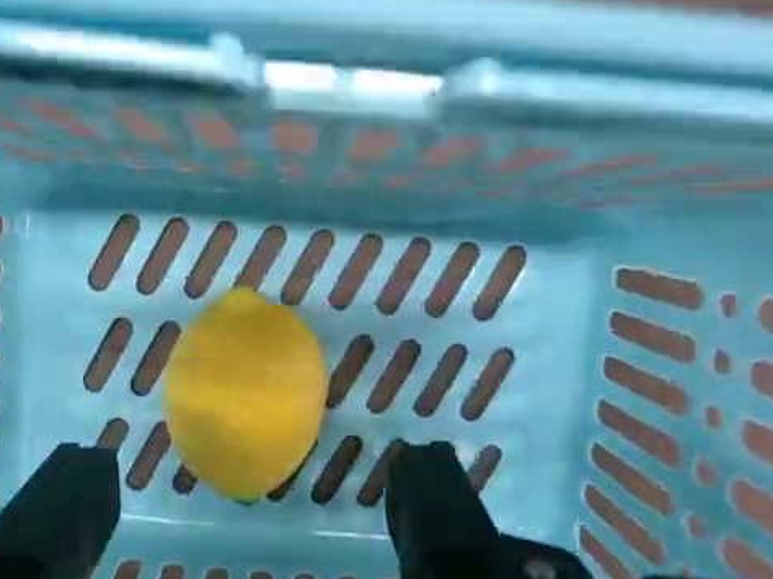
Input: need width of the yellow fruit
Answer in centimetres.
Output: 6.6 centimeters.
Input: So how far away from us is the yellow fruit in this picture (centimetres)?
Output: 23.5 centimeters.
